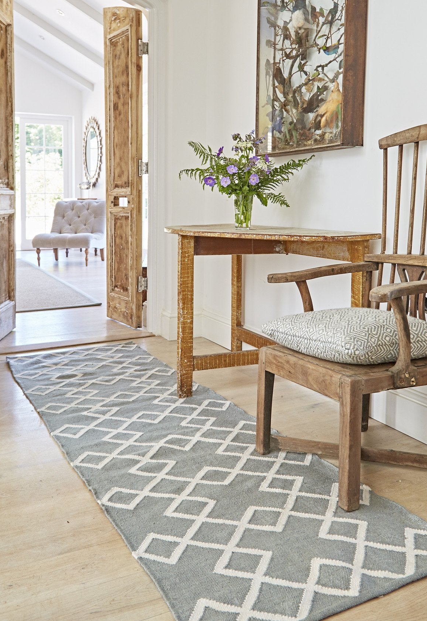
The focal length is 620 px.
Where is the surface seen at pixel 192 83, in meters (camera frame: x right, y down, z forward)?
(-0.13, -1.47, 3.96)

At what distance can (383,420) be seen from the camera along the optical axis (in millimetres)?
2611

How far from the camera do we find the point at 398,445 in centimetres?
236

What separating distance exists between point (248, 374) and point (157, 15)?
236 centimetres

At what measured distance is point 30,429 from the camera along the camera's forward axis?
2.49m

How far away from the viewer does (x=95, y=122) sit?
9.18 m

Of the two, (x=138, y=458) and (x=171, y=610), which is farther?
(x=138, y=458)

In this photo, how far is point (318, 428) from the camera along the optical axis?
2.51 metres

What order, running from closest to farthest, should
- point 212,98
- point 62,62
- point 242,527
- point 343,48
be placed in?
point 242,527, point 343,48, point 212,98, point 62,62

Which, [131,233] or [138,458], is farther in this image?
[131,233]

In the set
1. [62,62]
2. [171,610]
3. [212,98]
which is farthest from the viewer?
[62,62]

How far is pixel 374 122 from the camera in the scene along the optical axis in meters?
2.55

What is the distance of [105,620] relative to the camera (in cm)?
137

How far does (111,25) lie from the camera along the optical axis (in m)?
4.40

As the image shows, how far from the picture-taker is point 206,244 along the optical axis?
2826 mm

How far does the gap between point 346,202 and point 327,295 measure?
469 mm

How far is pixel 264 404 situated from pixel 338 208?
43.7 inches

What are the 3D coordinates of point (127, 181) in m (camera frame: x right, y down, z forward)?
(-0.60, -0.91, 4.33)

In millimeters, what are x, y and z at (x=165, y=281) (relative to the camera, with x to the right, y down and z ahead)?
(-318, -193, 4112)

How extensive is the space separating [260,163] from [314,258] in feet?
1.82

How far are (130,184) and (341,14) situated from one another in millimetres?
2050

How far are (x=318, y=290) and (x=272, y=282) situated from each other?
841 mm

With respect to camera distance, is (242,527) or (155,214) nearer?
(242,527)
